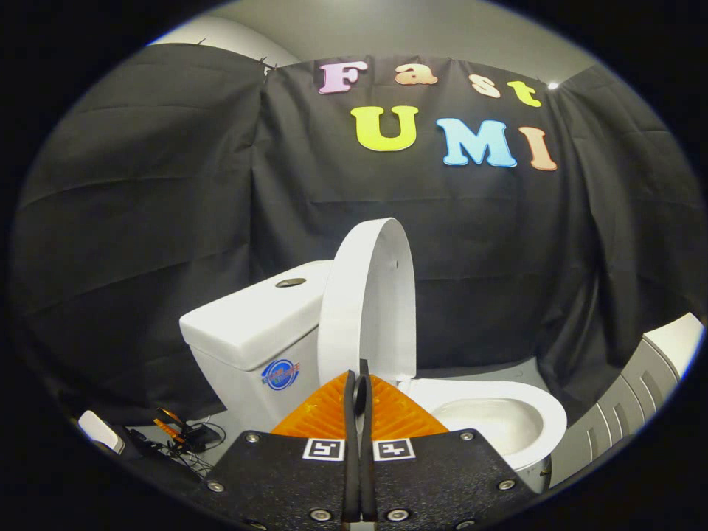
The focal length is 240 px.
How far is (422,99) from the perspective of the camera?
966 mm

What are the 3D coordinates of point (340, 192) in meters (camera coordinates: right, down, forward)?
(-0.063, -0.375, 1.042)

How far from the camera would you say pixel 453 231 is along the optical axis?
0.99 m

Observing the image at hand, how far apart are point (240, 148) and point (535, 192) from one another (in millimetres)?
1445

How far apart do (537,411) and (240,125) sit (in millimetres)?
1606

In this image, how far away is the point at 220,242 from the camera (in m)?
0.90

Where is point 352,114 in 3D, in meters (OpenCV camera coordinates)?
(-0.017, -0.893, 1.015)

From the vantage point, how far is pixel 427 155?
3.247ft

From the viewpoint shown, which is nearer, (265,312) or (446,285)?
(265,312)

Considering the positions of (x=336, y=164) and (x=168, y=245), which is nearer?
(x=168, y=245)

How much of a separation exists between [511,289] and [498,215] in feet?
1.33

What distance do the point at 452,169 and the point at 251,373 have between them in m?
1.14

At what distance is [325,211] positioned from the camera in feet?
3.44

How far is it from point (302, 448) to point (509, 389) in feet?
1.71

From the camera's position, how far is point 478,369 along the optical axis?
1.03 m

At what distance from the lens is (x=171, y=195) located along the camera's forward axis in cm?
68.4

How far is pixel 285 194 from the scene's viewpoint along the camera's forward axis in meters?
1.05

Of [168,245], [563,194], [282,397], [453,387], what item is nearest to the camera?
[282,397]

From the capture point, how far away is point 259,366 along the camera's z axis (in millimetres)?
187

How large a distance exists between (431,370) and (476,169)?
3.820 feet

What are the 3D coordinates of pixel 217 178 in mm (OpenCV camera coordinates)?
(-586, -431, 859)

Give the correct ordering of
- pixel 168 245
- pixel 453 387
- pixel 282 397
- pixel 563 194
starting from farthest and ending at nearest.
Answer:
pixel 563 194, pixel 168 245, pixel 453 387, pixel 282 397
